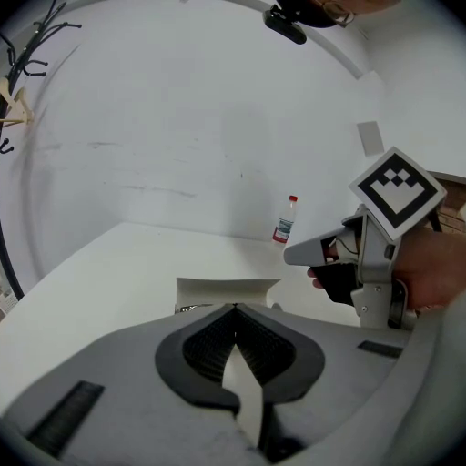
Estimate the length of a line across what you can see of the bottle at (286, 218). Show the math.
Physical span ≈ 19.8 cm
Endpoints: (278, 242), (294, 195)
Span in pixels = √((294 − 278)² + (242 − 195)²) = 50 px
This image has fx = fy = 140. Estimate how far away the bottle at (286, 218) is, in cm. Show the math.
Depth = focal length × physical span ÷ span in pixels = 140 × 19.8 ÷ 50 = 55.4 cm
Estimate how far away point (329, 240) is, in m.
0.13
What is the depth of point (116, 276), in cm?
21.0
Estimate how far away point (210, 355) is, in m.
0.07
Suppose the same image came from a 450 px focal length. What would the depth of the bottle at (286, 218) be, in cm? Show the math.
Depth = focal length × physical span ÷ span in pixels = 450 × 19.8 ÷ 50 = 178.2 cm
